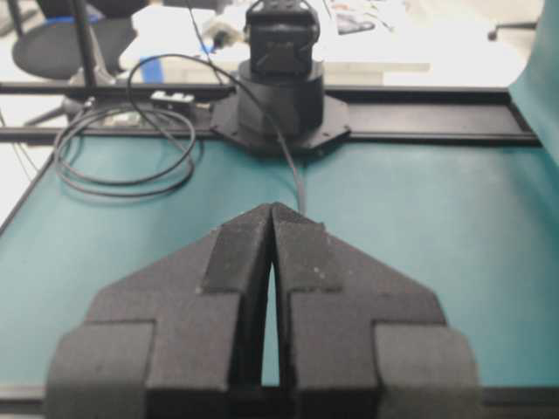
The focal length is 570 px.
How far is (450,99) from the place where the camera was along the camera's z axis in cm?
64.5

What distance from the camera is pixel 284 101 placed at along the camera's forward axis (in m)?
0.513
